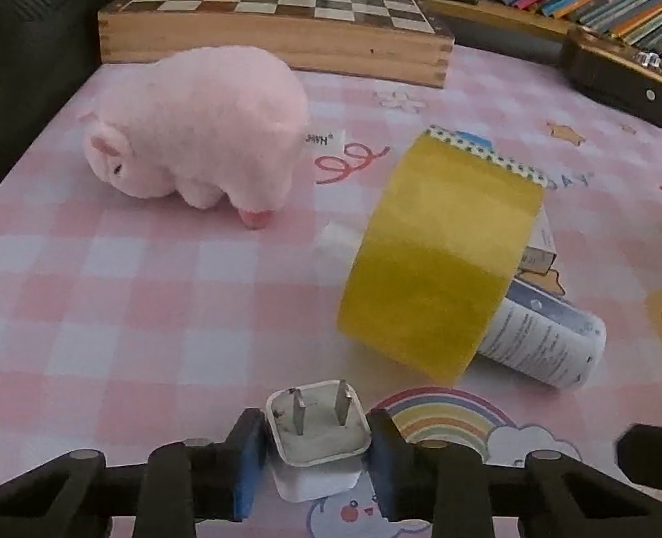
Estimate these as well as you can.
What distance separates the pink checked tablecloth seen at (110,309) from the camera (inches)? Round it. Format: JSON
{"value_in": 8}
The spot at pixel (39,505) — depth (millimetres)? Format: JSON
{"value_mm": 73}
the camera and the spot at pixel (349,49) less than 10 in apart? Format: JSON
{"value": false}
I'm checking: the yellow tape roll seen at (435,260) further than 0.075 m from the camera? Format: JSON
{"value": true}
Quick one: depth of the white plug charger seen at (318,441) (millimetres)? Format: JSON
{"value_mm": 135}
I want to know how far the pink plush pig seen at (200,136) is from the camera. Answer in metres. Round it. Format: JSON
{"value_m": 0.21}
